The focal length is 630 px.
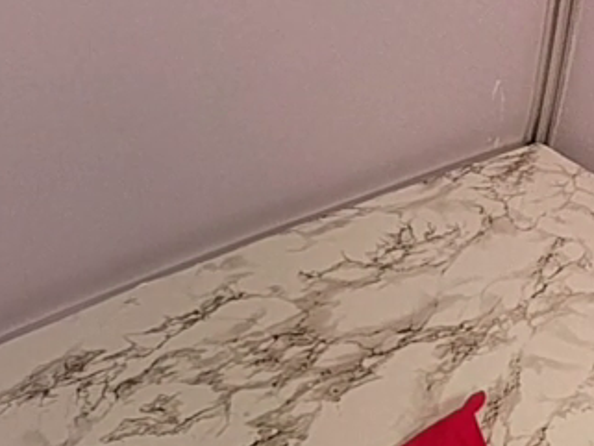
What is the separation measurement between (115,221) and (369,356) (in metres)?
0.272

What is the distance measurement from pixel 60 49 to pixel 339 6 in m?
0.284

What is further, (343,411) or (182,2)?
(182,2)

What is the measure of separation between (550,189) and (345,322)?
374 mm

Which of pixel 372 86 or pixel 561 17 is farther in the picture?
pixel 561 17

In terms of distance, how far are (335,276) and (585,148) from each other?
0.491m

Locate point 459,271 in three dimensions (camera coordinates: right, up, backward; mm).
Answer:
(165, -46, -620)

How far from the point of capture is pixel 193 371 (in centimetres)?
50.6

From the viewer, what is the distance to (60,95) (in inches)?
19.76

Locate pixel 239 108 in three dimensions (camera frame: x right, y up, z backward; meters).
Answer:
(-0.056, 0.114, -0.611)

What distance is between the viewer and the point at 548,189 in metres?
0.761

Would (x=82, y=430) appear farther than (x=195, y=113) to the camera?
No

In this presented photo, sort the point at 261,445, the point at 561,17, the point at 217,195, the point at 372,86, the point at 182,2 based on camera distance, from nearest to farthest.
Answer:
1. the point at 261,445
2. the point at 182,2
3. the point at 217,195
4. the point at 372,86
5. the point at 561,17

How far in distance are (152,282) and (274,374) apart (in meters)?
0.175

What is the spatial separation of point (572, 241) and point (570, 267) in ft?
0.174

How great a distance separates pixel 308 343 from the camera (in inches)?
21.05

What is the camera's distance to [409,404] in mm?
476

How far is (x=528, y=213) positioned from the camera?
71.4 centimetres

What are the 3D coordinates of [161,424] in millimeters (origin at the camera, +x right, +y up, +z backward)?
(-105, -155, -460)

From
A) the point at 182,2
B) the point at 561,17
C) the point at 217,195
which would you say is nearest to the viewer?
the point at 182,2

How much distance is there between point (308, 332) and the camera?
0.546 meters

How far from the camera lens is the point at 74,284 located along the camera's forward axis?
1.939 feet

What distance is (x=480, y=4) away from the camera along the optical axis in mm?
728
